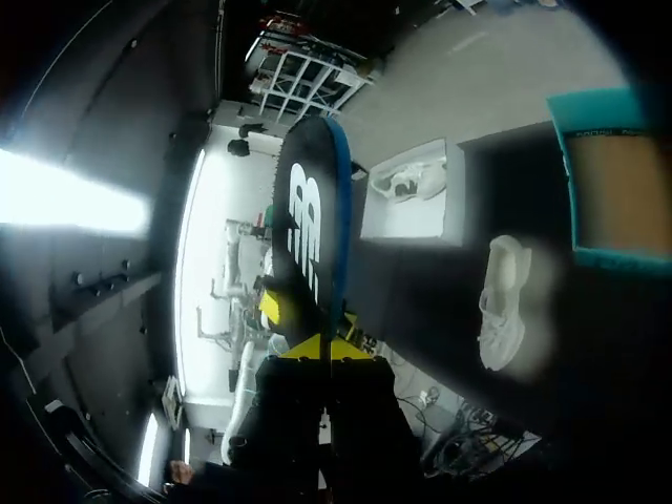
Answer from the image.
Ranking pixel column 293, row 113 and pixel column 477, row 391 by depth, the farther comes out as pixel column 293, row 113.
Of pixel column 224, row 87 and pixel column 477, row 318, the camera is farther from pixel column 224, row 87.
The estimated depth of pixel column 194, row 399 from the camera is 3.8 m.
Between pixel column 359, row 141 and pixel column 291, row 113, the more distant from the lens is pixel column 291, row 113.
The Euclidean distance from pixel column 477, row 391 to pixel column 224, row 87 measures 6.0 m.
